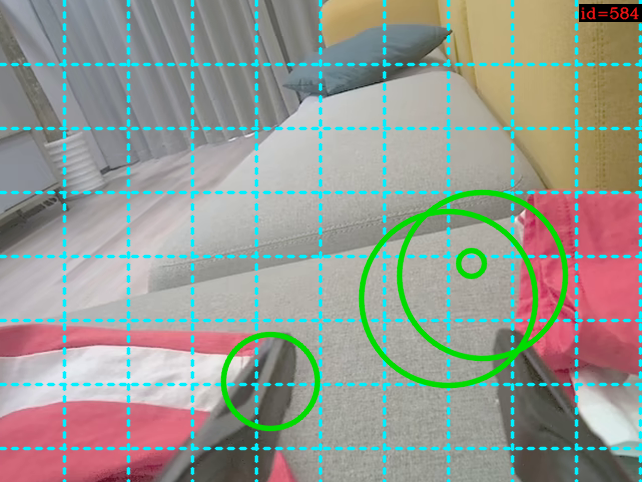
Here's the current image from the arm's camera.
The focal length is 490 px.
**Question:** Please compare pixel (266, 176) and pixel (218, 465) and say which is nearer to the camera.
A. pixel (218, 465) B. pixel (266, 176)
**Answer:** A

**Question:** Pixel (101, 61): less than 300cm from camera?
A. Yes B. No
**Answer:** B

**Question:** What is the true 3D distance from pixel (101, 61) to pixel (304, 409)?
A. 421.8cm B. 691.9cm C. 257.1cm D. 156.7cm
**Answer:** A

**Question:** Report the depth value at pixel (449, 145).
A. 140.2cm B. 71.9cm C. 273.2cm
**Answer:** B

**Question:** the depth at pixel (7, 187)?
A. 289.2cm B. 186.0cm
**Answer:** A

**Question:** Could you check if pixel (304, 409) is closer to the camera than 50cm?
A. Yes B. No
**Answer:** A

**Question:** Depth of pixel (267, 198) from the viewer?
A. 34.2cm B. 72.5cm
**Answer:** B

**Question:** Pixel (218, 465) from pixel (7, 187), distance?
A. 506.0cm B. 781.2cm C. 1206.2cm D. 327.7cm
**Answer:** D

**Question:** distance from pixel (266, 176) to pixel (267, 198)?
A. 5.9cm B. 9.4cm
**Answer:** B

